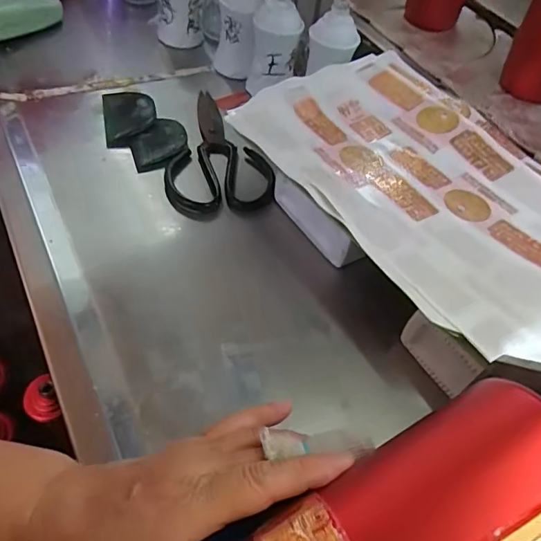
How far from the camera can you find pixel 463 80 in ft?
2.021

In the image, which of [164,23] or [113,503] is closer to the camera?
[113,503]

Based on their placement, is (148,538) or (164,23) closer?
(148,538)

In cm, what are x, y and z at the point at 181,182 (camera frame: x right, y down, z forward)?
(-8.8, -8.7, 49.0)

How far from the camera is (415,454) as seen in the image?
223mm

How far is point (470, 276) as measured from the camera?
14.43 inches

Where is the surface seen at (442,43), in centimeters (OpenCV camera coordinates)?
(23.4, -30.8, 67.1)

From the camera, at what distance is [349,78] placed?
51.7 centimetres

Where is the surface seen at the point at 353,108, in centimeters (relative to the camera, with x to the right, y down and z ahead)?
(8.4, -16.4, 50.0)

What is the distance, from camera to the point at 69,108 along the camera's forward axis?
0.539 metres

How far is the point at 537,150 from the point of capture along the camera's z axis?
53.2 centimetres

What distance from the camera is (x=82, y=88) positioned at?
0.553m

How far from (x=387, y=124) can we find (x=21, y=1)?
0.430 metres

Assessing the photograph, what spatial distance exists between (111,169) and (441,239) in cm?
31.6

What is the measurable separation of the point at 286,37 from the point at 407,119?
15.9cm

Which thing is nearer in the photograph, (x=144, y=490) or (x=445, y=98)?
(x=144, y=490)

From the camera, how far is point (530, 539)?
0.186 m

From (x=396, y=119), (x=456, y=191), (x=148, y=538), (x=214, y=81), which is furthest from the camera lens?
(x=214, y=81)

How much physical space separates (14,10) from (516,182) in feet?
1.828

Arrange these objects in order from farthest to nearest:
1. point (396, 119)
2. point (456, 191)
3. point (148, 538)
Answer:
point (396, 119) → point (456, 191) → point (148, 538)

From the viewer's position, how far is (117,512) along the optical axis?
22.3cm

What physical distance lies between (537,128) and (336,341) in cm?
37.7

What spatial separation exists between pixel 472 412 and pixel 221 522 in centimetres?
12.5
